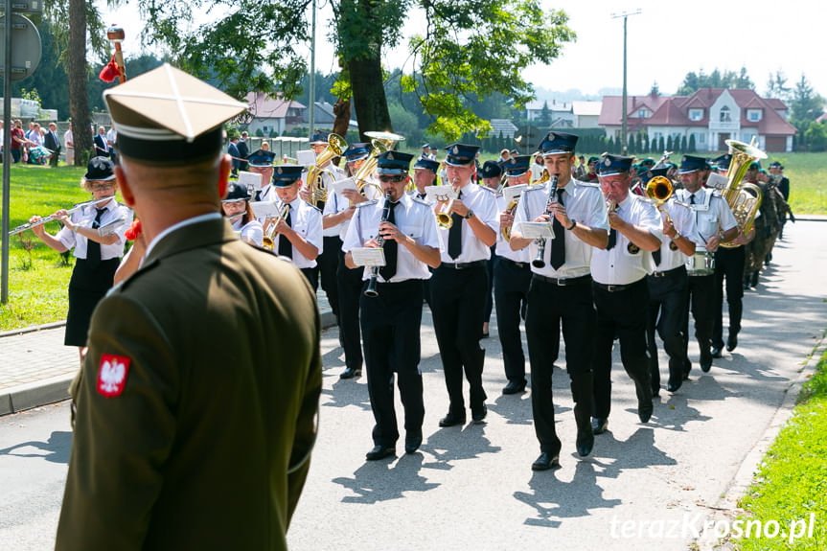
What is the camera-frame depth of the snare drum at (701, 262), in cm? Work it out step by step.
Opposite edges: (686, 263), (714, 263)
Actual size across the line of sight ≈ 29.4 cm
Size in pixels = 714 - 686 = 28 px
Focal length ≈ 1010 px
Distance from the camera = focal length · actual size / size in pixels = 1010 · 29.4 / 28 = 1060.5 cm
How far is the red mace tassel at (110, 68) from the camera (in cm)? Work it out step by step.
Opposite edges: (116, 59), (99, 78)
Actual size across the line of sight ≈ 23.5 cm
Size in pixels = √((116 - 99)² + (78 - 59)²) = 25 px
Distance from the camera = focal length · actual size / size in pixels = 1010 · 23.5 / 25 = 949.4 cm
